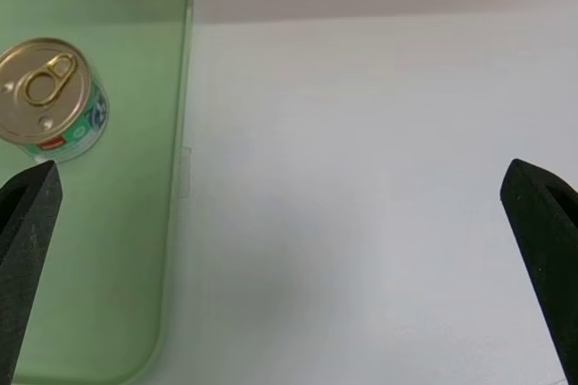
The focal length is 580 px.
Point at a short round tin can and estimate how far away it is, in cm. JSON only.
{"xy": [44, 105], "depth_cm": 32.2}
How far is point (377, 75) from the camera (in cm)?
33.6
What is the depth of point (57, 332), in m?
0.315
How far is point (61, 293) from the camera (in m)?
0.321
